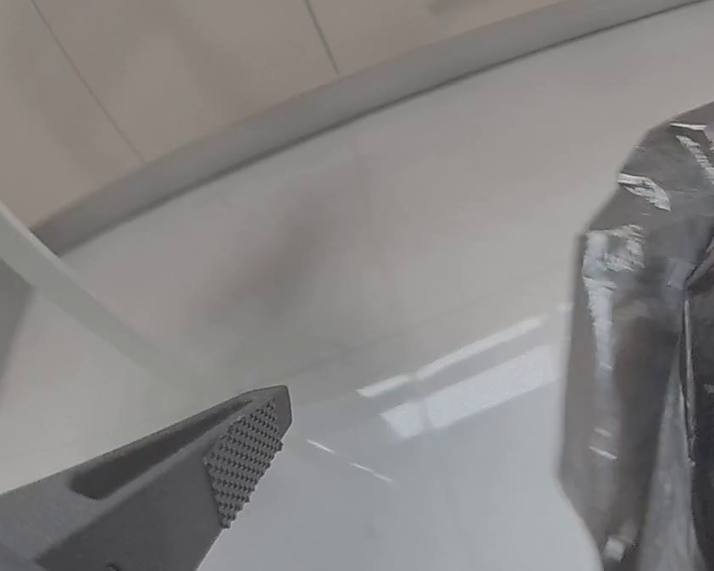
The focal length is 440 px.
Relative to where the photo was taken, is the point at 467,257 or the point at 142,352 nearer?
the point at 467,257

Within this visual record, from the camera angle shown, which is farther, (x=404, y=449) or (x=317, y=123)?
(x=317, y=123)

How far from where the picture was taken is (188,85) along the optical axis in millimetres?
645

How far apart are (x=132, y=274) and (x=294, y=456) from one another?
483 mm

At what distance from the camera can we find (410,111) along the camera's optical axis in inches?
28.85

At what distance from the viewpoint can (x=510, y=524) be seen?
0.341m

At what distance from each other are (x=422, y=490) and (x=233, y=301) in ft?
1.193

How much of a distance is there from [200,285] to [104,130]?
0.999ft

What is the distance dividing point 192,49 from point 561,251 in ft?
1.944

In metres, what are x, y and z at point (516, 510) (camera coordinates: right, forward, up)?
(0.121, 0.345, -0.195)

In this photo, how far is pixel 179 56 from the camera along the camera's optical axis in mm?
607

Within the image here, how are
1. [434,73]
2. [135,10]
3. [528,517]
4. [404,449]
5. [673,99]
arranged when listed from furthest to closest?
[434,73] → [135,10] → [673,99] → [404,449] → [528,517]

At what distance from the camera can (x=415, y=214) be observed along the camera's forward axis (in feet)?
1.913

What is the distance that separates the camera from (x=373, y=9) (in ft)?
1.895

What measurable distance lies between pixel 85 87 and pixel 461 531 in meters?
0.764

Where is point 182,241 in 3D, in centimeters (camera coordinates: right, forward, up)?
(-30.2, 76.7, 6.7)

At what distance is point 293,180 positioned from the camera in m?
0.741

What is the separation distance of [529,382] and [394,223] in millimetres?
283

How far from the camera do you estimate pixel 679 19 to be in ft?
1.950

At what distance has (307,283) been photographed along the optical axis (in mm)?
592

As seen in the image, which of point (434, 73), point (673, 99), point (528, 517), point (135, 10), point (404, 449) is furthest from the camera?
point (434, 73)

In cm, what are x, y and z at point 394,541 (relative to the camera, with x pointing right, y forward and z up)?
(2.1, 37.7, -22.7)

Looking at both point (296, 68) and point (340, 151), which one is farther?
point (340, 151)
